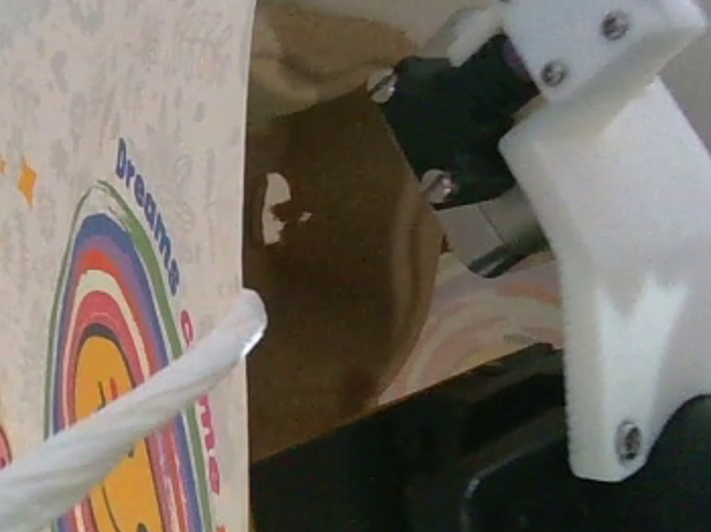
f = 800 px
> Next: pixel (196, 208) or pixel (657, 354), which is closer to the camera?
Pixel (196, 208).
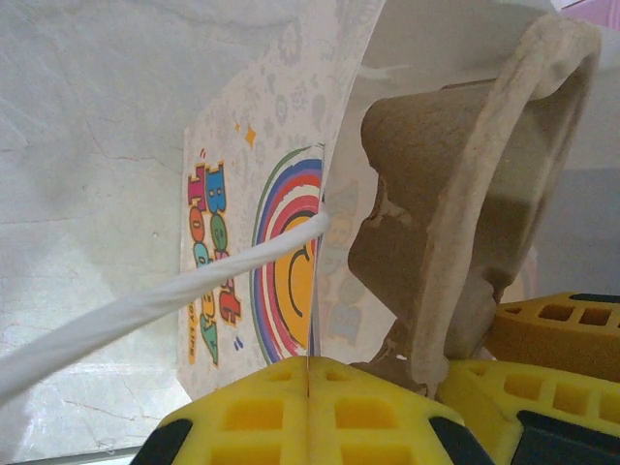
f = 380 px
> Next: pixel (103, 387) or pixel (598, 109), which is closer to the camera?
Pixel (103, 387).
